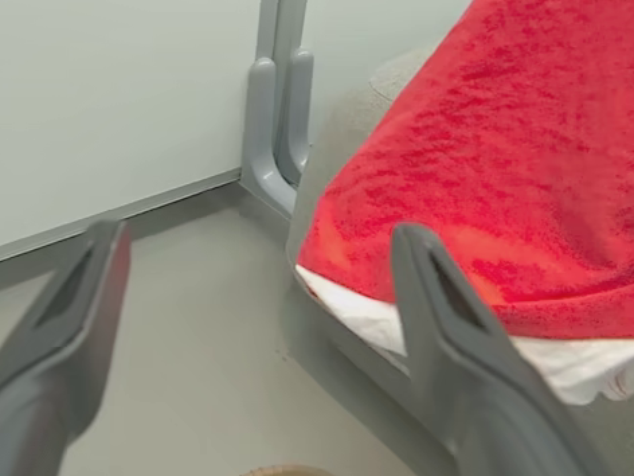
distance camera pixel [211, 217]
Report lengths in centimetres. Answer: About 86.6 centimetres.
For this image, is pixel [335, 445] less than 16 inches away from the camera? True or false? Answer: False.
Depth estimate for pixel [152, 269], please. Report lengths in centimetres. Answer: About 75.8 centimetres.
